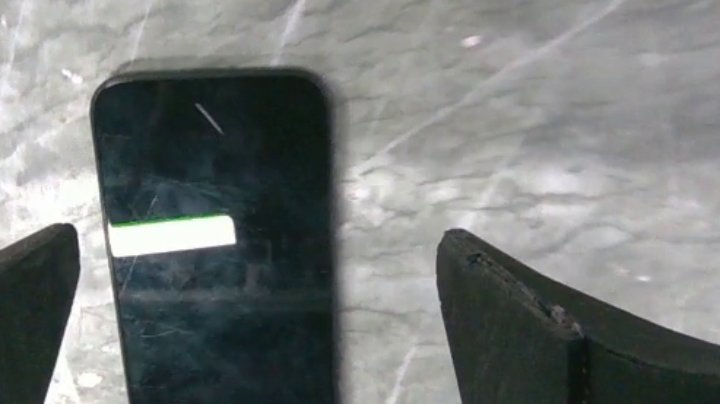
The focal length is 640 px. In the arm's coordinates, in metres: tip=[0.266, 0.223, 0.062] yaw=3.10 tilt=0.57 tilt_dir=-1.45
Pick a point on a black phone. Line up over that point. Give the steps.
Black phone: pixel (212, 137)
Going straight down, the gripper lands at: (278, 178)
Offset right in the image: about -0.020 m
Offset up in the image: about 0.012 m
Image right, in the arm's axes = (cos(yaw), sin(yaw)) = (cos(3.10), sin(3.10)) = (-0.999, 0.042)
Image up, in the arm's axes = (-sin(yaw), cos(yaw)) = (-0.042, -0.999)
Move = offset right * image right + offset up * image up = -0.020 * (-0.999, 0.042) + 0.012 * (-0.042, -0.999) = (0.019, -0.013) m
New position = tip + move = (0.266, 0.223) + (0.019, -0.013) = (0.285, 0.210) m
Distance to move = sqrt(0.019^2 + (-0.013)^2) = 0.023 m
Lined up before moving (within 0.02 m)? 0.023 >= 0.02, so no
